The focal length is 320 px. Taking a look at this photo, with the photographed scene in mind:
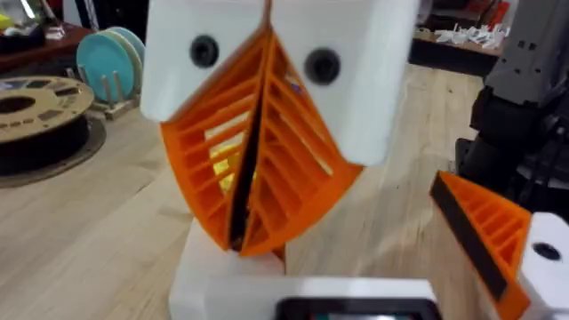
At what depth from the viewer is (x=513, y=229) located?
0.529ft

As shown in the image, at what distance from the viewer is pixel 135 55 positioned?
1.834ft

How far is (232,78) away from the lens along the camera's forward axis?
0.13 meters

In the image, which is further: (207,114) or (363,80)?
(207,114)

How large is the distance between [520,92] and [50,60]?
4.427 feet

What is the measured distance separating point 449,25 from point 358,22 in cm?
174.8

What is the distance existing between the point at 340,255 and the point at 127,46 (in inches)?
19.03

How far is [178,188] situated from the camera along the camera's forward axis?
16.65 inches

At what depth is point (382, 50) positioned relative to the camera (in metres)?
0.10

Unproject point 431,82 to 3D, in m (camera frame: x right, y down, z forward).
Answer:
(0.367, -0.199, 0.794)

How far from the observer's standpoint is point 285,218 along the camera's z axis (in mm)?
137

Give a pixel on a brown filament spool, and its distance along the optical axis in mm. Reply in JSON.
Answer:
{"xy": [36, 116], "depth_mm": 419}

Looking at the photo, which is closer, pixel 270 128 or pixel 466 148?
pixel 270 128

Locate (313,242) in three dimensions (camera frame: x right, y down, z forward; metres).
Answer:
(0.035, 0.089, 0.364)

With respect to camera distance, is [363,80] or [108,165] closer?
[363,80]

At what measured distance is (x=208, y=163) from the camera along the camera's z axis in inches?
5.84

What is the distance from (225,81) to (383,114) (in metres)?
0.06

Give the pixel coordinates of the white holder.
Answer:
(232, 276)

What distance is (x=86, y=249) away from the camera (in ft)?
1.11
